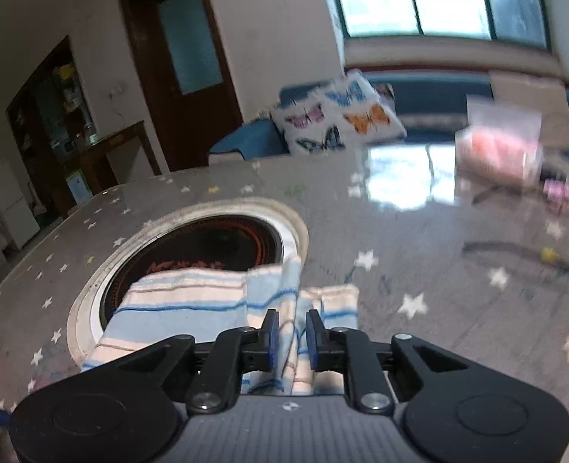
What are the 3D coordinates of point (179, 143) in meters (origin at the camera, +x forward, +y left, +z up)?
(2.480, 0.975, 0.830)

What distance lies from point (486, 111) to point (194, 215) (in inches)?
18.44

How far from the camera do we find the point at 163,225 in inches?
16.94

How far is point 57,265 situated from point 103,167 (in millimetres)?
2748

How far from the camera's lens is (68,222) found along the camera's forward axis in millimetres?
627

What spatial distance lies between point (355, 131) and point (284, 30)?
960 millimetres

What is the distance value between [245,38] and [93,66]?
1634 mm

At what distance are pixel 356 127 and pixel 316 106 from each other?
0.257 m

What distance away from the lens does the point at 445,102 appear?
142.2 cm

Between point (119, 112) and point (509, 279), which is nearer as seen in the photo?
point (509, 279)

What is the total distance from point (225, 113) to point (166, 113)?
0.589 meters

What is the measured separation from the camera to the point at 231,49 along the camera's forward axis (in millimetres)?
1753

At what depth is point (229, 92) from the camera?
1.953 meters

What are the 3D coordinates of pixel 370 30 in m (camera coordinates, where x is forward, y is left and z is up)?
(1.960, -0.721, 1.739)

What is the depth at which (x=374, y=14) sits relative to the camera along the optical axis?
1865mm

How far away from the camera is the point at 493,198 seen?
11.61 inches

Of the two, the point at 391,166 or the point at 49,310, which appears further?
the point at 391,166

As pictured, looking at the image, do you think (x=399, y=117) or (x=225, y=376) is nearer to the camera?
(x=225, y=376)

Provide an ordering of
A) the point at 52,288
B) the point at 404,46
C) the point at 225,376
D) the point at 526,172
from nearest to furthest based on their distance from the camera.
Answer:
the point at 225,376 < the point at 526,172 < the point at 52,288 < the point at 404,46

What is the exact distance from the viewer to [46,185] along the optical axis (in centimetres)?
321.9

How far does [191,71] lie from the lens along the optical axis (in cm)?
226.2

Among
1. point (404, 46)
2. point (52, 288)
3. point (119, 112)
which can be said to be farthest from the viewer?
point (119, 112)

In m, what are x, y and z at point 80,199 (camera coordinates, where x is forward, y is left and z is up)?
(3.644, 3.163, 0.536)
